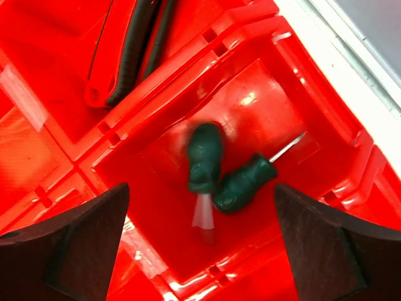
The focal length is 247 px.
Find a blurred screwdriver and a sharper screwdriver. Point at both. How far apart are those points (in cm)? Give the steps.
Blurred screwdriver: pixel (205, 159), depth ≈ 20.6 cm
Sharper screwdriver: pixel (243, 183), depth ≈ 19.8 cm
Offset in the image plane ≈ 3.5 cm
Depth offset = 20.6 - 19.8 = 0.8 cm
Straight-line distance = √(offset in the image plane² + depth offset²) = √(3.5² + 0.8²) = 3.6 cm
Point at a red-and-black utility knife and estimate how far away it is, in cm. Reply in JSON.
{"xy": [128, 56], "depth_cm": 18.8}
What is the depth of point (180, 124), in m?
0.232
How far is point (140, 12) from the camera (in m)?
0.182
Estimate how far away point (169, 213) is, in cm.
21.7
